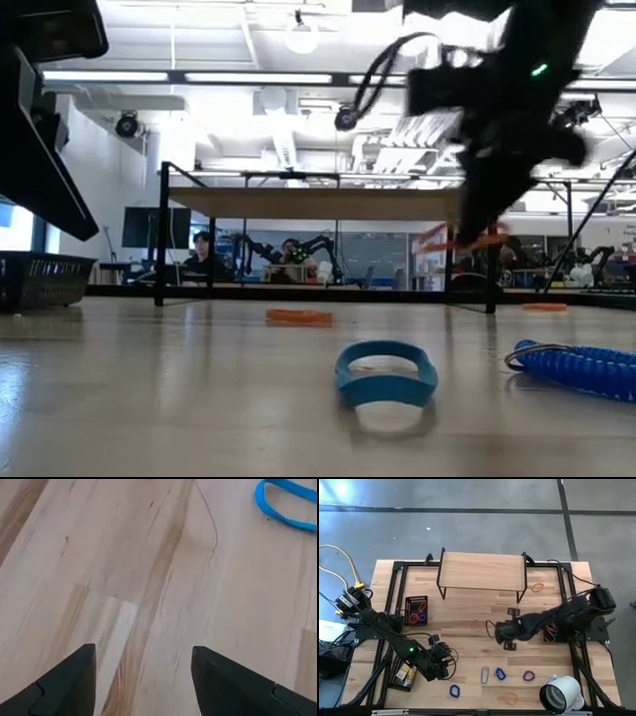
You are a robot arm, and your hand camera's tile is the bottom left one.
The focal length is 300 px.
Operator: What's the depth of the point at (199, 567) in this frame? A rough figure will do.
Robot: Approx. 193mm.
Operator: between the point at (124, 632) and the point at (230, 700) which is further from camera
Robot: The point at (124, 632).
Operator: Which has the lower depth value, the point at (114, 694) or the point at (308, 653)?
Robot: The point at (114, 694).
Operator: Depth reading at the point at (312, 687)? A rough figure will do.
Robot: Approx. 173mm.
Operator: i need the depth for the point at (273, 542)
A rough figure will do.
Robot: Approx. 208mm.
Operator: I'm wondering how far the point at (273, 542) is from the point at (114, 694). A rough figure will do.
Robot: Approx. 141mm.
